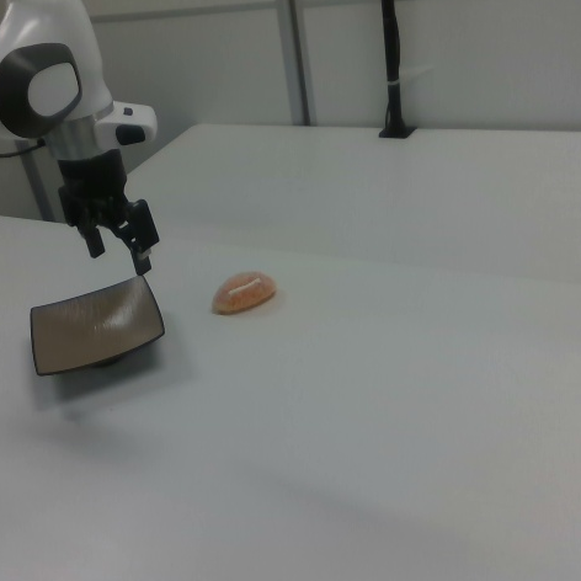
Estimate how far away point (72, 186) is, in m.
0.886
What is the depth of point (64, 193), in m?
0.957
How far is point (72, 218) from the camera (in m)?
0.979
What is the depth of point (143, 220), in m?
0.899
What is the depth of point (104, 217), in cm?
91.1
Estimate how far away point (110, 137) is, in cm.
84.8
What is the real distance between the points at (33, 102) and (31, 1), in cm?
11.0
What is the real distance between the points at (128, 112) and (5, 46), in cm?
16.8
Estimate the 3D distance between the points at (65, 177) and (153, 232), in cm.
12.1
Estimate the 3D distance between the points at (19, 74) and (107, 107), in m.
0.140
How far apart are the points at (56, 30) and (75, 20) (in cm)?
2.9
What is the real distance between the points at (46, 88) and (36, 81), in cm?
1.4
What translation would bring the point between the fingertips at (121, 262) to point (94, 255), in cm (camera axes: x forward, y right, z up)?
1.9, -3.9, 1.0
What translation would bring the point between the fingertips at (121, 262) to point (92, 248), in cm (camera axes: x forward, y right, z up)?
1.4, -4.0, 2.0
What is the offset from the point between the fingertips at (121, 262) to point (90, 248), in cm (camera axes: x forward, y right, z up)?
1.1, -4.3, 2.0
